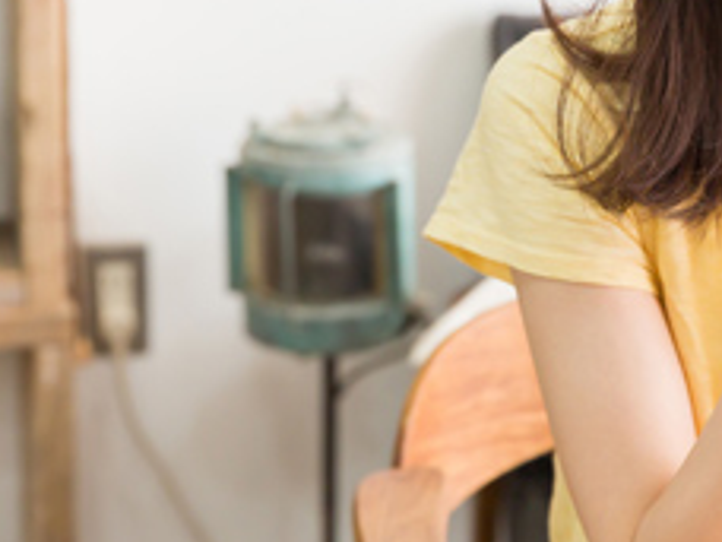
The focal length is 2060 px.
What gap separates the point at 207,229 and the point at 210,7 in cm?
30

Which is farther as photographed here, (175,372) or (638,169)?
(175,372)

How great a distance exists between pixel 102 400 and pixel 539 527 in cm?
73

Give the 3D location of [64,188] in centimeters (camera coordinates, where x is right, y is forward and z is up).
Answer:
(-36, 259, 10)

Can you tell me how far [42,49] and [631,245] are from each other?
1.20m

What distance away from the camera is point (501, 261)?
4.76 feet

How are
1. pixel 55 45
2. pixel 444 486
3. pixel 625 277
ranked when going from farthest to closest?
pixel 55 45 → pixel 444 486 → pixel 625 277

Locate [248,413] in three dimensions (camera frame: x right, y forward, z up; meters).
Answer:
(-0.15, 2.85, -0.20)

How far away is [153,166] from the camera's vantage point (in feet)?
9.03

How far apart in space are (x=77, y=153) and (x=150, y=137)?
10cm

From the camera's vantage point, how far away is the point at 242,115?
2748 millimetres

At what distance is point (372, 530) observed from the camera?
1.70 metres

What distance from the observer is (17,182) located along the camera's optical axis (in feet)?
8.61

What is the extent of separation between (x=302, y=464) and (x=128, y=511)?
0.24 metres

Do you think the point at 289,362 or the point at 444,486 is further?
the point at 289,362

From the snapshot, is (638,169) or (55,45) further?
(55,45)

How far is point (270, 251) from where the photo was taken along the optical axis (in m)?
2.56

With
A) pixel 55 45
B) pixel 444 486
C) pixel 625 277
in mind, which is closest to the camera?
pixel 625 277

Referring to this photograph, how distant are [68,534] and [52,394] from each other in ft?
0.63

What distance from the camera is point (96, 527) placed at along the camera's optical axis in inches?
113

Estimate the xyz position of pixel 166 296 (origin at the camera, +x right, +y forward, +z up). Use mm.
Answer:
(-258, 2802, -34)

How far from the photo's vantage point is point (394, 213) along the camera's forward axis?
2.55 metres

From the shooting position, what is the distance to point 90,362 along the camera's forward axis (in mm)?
2819
